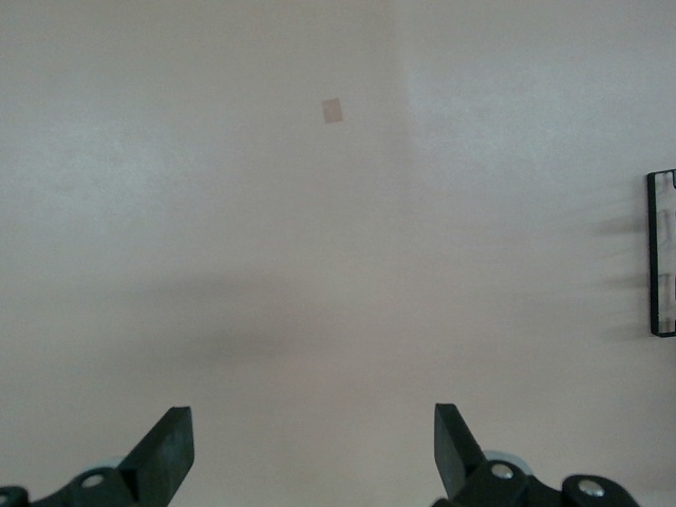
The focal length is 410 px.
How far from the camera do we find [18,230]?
22.73 inches

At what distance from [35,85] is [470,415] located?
75.9 cm

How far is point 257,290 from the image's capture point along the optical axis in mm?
578

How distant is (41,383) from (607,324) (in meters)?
0.829

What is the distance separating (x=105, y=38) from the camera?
0.536 metres

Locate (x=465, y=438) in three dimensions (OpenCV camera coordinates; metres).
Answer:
(0.037, 0.054, 0.121)

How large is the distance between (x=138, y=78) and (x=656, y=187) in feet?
2.304

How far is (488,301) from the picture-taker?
568 millimetres

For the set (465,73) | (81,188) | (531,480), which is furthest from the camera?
(81,188)

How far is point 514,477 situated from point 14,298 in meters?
0.716

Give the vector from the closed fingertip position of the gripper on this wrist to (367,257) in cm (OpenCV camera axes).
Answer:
(4.6, -6.3, 40.1)

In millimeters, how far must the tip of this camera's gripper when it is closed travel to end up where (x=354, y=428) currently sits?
478

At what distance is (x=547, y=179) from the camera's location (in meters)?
0.542

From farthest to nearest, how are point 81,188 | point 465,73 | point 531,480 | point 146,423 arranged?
point 146,423 > point 81,188 > point 465,73 > point 531,480

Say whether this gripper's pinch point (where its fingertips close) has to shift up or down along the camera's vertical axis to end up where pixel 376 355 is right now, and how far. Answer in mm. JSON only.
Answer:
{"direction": "down", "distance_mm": 77}

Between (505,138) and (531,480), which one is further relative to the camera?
(505,138)

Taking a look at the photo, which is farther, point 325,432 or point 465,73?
point 325,432

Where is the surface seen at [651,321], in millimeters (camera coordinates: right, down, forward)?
(431, 88, 564)

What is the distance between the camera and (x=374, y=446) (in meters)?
0.605

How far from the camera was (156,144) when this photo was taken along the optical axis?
554 mm

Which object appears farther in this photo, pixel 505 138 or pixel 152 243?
pixel 152 243

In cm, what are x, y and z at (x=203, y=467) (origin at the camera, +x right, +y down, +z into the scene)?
(-21.0, 31.9, 62.0)

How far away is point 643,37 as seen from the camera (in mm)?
513

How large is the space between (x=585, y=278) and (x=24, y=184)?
790 millimetres

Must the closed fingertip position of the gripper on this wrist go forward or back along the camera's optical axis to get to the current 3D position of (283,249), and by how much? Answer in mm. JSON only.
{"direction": "forward", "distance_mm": 404}

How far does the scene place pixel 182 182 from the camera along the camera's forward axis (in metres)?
0.560

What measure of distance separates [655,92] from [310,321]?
1.784ft
